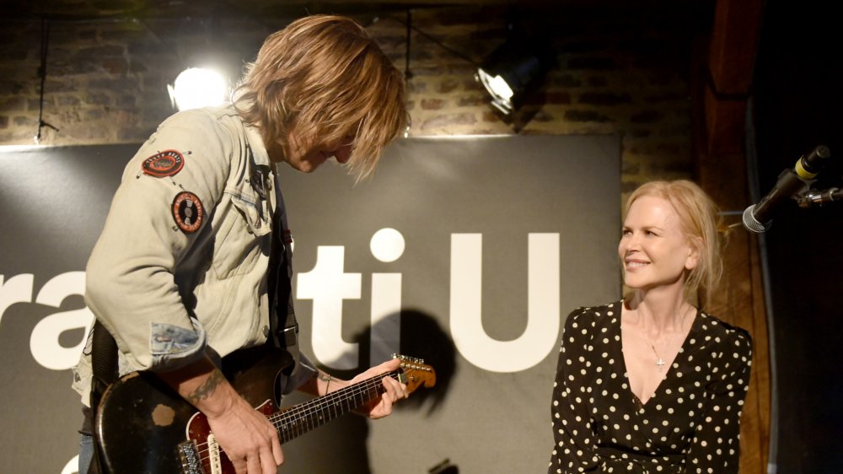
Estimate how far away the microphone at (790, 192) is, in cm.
187.9
